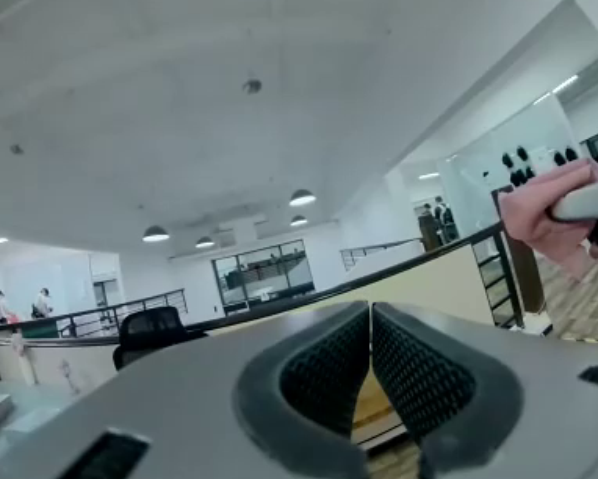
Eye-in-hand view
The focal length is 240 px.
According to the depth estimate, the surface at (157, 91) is 9 feet from the camera.
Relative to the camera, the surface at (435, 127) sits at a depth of 7 feet.
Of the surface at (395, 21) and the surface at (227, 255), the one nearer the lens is the surface at (395, 21).
